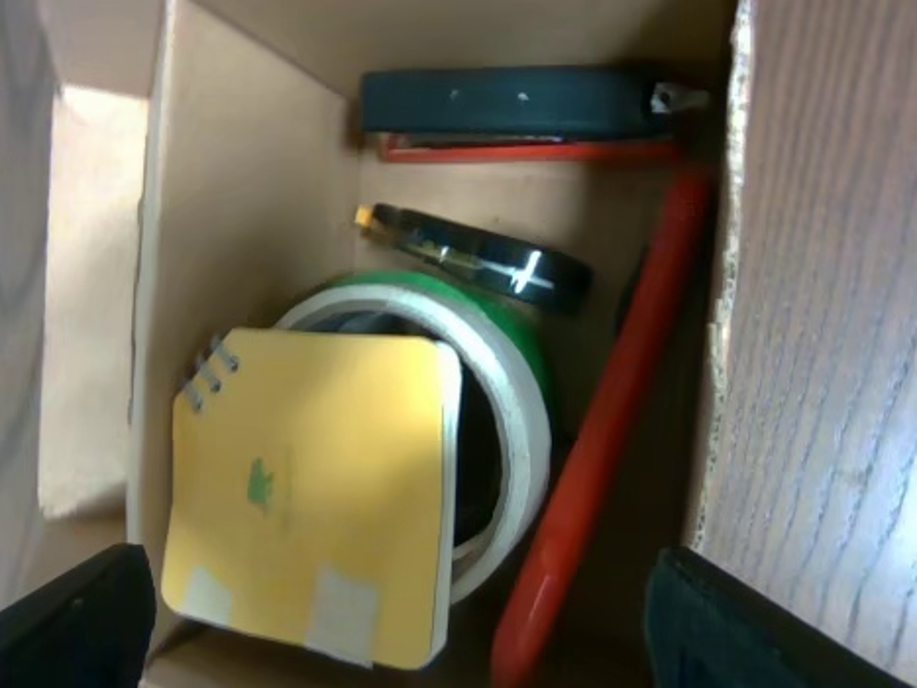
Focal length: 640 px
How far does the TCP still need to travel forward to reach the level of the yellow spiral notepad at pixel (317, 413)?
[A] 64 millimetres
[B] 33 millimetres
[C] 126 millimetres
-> [A] 64 millimetres
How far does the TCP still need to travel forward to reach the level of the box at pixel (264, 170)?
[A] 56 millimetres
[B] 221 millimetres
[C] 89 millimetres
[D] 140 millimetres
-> [D] 140 millimetres
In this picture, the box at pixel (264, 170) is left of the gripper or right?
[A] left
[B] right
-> [A] left
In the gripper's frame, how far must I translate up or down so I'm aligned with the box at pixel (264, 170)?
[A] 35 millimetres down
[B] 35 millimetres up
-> [B] 35 millimetres up
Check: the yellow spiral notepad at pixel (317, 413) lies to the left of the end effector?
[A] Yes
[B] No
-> [A] Yes
